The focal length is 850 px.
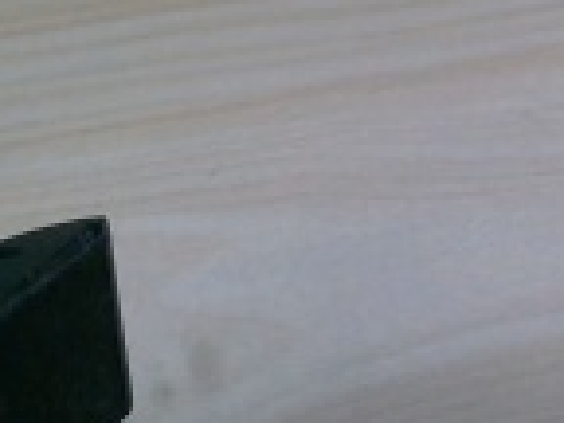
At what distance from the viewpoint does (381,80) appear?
0.183 m

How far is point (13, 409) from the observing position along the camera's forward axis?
7.7 cm

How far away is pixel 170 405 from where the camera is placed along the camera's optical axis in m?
0.159

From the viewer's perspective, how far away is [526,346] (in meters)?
0.152

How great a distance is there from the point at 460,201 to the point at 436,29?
0.043 m

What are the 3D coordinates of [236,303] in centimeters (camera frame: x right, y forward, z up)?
(-0.8, 16.6, -1.7)

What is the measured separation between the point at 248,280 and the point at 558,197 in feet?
0.206

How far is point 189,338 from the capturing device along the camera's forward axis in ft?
0.539

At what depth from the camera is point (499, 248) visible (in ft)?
0.530

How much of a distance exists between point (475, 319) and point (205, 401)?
0.051 meters

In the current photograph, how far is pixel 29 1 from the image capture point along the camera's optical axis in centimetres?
20.6

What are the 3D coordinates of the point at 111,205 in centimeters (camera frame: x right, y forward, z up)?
(-3.2, 18.0, 0.1)

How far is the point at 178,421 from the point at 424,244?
0.182 ft

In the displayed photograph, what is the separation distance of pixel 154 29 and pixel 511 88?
0.079 metres

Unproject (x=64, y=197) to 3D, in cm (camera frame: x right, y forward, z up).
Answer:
(-4.1, 18.2, 0.2)

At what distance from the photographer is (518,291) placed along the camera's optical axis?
157 millimetres

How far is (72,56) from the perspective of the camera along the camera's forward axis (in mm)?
198

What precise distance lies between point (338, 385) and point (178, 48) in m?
0.083
